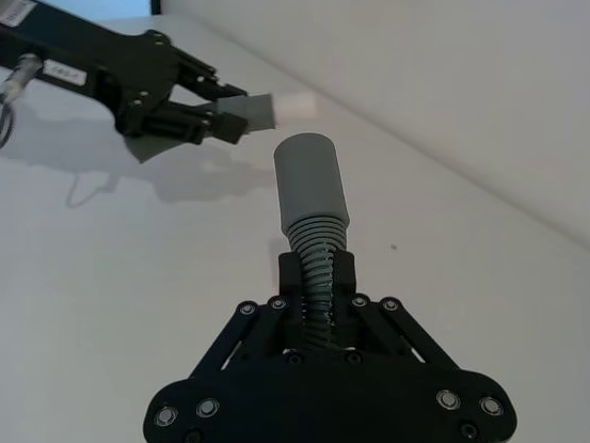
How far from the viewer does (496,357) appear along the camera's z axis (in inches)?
11.20

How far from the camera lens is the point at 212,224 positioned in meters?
0.34

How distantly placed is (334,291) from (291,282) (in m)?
0.02

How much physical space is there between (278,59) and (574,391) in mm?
484

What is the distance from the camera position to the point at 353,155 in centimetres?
42.9

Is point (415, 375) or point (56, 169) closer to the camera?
point (415, 375)

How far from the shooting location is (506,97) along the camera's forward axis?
364mm

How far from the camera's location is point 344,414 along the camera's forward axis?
0.10 metres

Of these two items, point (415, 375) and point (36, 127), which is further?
point (36, 127)

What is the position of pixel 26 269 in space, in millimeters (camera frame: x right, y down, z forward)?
(-186, 33, 290)

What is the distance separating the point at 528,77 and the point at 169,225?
1.052 ft

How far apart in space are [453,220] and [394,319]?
0.830 feet

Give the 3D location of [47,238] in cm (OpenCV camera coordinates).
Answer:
(-18.3, 1.3, 31.0)

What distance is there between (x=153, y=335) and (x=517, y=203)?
1.154 feet

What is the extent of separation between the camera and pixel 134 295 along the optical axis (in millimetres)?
287

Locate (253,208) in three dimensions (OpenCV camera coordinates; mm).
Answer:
(-36, -11, 363)

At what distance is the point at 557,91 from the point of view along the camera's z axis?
1.089ft

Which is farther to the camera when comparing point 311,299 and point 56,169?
point 56,169

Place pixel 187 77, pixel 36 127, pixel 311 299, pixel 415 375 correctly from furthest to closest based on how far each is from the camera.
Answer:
pixel 36 127 > pixel 187 77 > pixel 311 299 > pixel 415 375

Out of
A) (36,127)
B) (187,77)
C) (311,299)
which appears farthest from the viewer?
(36,127)

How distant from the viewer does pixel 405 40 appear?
16.00 inches

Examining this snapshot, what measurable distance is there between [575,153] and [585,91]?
0.05m

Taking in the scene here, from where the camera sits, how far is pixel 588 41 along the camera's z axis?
300 mm
